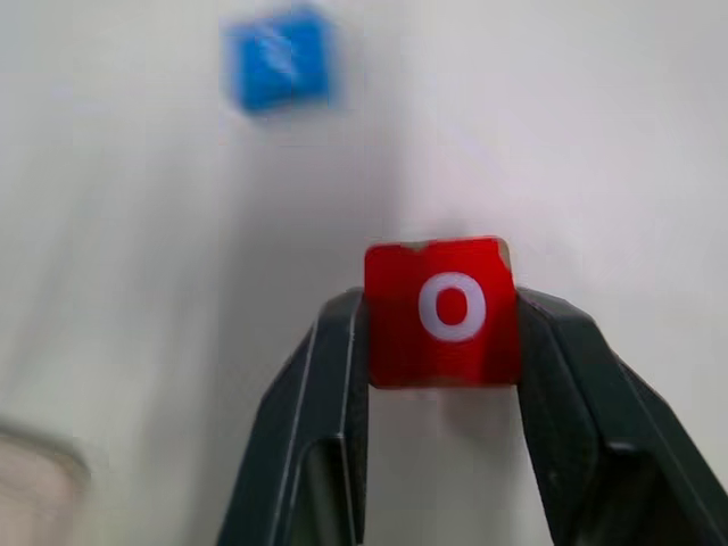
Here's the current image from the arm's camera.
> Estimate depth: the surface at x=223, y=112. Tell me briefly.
133mm.
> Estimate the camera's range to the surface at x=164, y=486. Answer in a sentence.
The camera is 103mm from the surface at x=164, y=486.
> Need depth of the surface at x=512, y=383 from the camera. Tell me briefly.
Depth: 89mm.
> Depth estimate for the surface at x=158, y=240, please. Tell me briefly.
125mm from the camera.
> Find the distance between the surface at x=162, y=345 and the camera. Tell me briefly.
Roughly 115mm.
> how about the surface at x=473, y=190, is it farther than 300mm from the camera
no
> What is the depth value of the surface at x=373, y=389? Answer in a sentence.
I'd estimate 99mm.
